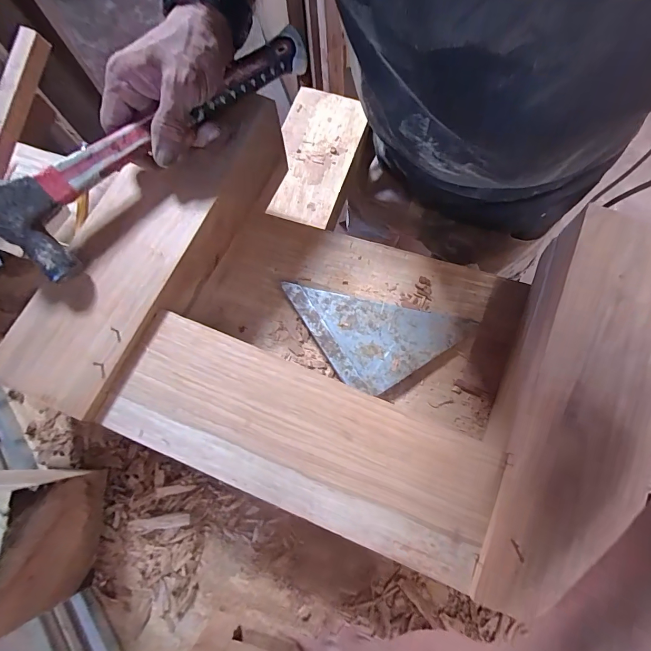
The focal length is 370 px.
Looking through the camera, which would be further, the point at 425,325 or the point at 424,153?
the point at 425,325

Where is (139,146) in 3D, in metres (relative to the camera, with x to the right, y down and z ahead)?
(-0.166, -0.159, 0.346)

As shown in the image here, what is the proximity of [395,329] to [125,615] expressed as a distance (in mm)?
388

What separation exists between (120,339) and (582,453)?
1.295 feet

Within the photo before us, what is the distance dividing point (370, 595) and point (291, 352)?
0.256 metres

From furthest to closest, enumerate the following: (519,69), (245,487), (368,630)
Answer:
(368,630), (245,487), (519,69)

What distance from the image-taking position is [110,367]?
0.321m

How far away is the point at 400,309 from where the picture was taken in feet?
1.368

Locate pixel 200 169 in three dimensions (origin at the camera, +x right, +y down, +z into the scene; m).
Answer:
(-0.122, -0.153, 0.377)

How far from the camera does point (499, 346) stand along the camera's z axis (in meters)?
0.407

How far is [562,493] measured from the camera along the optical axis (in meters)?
0.269

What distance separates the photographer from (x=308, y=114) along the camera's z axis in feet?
1.942

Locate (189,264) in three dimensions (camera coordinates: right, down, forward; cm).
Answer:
(-13.0, -5.8, 36.5)

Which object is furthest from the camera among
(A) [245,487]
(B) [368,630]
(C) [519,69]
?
(B) [368,630]

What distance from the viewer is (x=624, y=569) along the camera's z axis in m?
0.192

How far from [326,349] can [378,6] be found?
281 millimetres

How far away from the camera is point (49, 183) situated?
319 millimetres

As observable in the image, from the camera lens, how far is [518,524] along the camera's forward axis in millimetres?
264

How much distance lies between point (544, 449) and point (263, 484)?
22.9 cm

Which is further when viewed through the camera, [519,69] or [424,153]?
[424,153]

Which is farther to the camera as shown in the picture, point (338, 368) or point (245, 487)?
point (338, 368)

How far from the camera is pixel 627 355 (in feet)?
0.970

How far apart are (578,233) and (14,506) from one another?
0.514 metres
